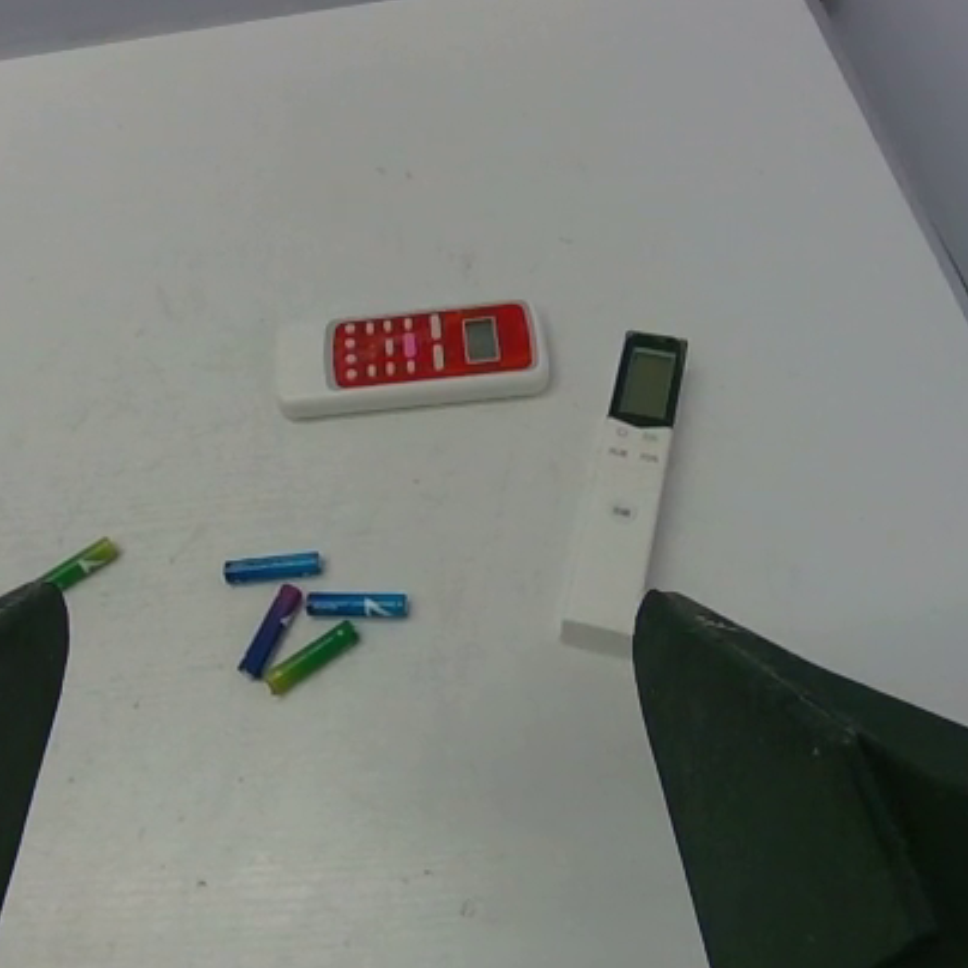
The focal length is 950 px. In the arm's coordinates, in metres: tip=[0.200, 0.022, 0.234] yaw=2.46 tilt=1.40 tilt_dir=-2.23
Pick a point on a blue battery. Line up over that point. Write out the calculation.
Blue battery: pixel (329, 605)
Going straight down, the gripper lands at: (440, 856)
Gap right in the image ≈ -0.043 m
Gap up in the image ≈ 0.103 m
Image right, in the arm's axes = (cos(yaw), sin(yaw)) = (cos(2.46), sin(2.46)) = (-0.777, 0.630)
Image up, in the arm's axes = (-sin(yaw), cos(yaw)) = (-0.630, -0.777)
Move = gap right × image right + gap up × image up = -0.043 × (-0.777, 0.630) + 0.103 × (-0.630, -0.777) = (-0.031, -0.107) m
New position = tip + move = (0.200, 0.022) + (-0.031, -0.107) = (0.169, -0.085) m
Distance to move = √((-0.031)² + (-0.107)²) = 0.111 m
Lined up before moving (within 0.02 m)? 0.111 ≥ 0.02, so no
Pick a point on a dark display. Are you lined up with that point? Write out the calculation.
Dark display: pixel (478, 329)
Going straight down, the gripper lands at: (440, 856)
Gap right in the image ≈ 0.029 m
Gap up in the image ≈ 0.239 m
Image right, in the arm's axes = (cos(yaw), sin(yaw)) = (cos(2.46), sin(2.46)) = (-0.777, 0.630)
Image up, in the arm's axes = (-sin(yaw), cos(yaw)) = (-0.630, -0.777)
Move = gap right × image right + gap up × image up = 0.029 × (-0.777, 0.630) + 0.239 × (-0.630, -0.777) = (-0.173, -0.167) m
New position = tip + move = (0.200, 0.022) + (-0.173, -0.167) = (0.027, -0.145) m
Distance to move = √((-0.173)² + (-0.167)²) = 0.240 m
Lined up (within 0.02 m)? 0.240 ≥ 0.02, so no
